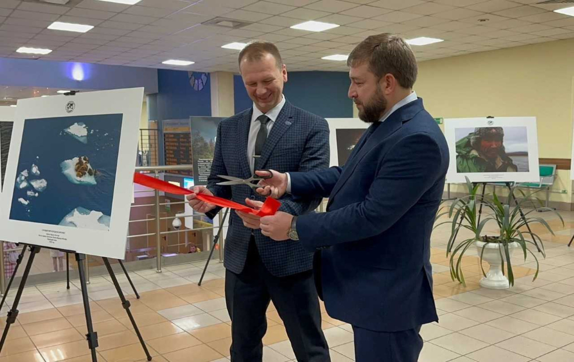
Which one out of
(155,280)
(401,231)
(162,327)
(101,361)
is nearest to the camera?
(401,231)

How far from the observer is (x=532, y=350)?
3.20 metres

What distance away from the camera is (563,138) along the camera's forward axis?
9789 mm

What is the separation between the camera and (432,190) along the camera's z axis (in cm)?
149

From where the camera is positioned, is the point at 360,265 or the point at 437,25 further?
the point at 437,25

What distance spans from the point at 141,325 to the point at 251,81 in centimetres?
244

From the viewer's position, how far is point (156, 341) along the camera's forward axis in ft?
11.1

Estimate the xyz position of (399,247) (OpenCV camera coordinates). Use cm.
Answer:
(33, 19, 148)

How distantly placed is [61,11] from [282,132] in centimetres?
643

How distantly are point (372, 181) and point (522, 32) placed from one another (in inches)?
354

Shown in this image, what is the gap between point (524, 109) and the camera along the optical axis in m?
10.4

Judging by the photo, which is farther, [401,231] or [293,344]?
[293,344]

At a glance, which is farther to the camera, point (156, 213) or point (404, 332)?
point (156, 213)

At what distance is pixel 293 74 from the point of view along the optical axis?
14.2m

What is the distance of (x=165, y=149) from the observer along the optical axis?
14.8 m

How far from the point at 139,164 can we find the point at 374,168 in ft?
46.1

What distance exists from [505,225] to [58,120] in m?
3.59

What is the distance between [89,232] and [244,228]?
865mm

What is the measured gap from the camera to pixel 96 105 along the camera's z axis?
2.46 metres

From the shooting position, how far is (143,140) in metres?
16.7

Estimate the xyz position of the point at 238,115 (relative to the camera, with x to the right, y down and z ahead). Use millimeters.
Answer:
(-205, -275, 2148)

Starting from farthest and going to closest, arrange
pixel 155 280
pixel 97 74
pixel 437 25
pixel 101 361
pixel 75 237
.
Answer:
1. pixel 97 74
2. pixel 437 25
3. pixel 155 280
4. pixel 101 361
5. pixel 75 237

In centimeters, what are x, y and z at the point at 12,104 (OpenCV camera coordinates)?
(-1009, -282, 1869)
